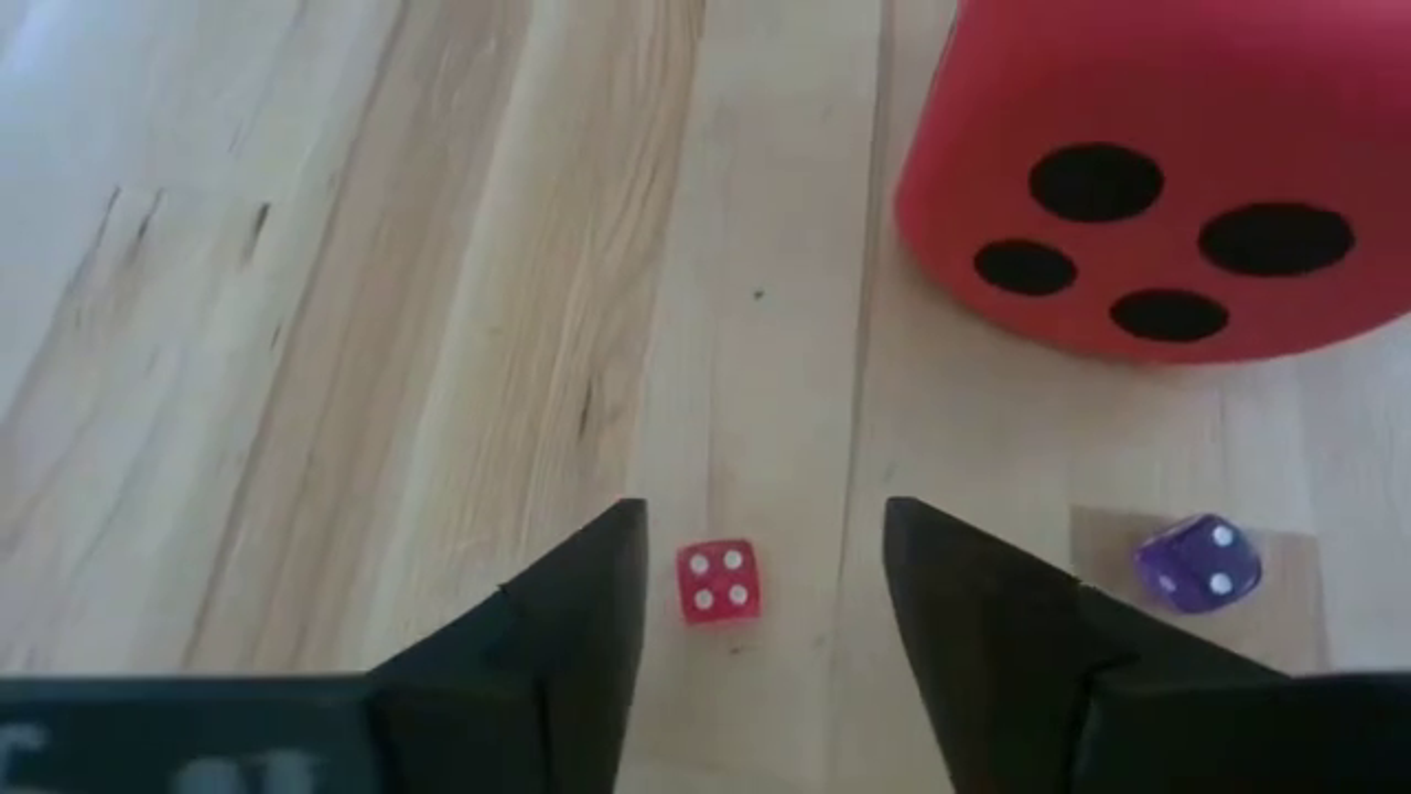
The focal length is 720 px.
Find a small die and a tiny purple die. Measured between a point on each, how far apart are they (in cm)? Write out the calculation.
Small die: pixel (717, 570), depth ≈ 12.3 cm
Tiny purple die: pixel (1198, 563), depth ≈ 12.3 cm
Offset in the image plane ≈ 8.3 cm
Depth offset = 12.3 - 12.3 = 0.0 cm
Straight-line distance = √(offset in the image plane² + depth offset²) = √(8.3² + 0.0²) = 8.3 cm
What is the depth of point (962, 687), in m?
0.082
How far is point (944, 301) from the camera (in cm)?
15.2
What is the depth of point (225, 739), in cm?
3.5
